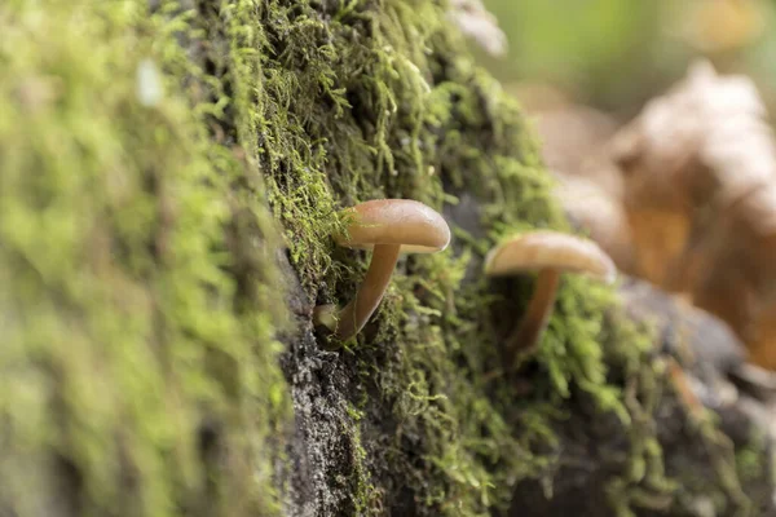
End to end, the curved mushroom cap @ <550, 256> spans about 1.2 in.
The mushroom stem @ <365, 294> has a width of 0.2 in.
The span of the mushroom stem @ <365, 294> along its longest direction is 0.9 in.
Tip to tip, the mushroom @ <386, 247> measures about 1.2 in.
In terms of distance to the camera, between the curved mushroom cap @ <550, 256> and the mushroom @ <386, 247> the larger belongs to the curved mushroom cap.
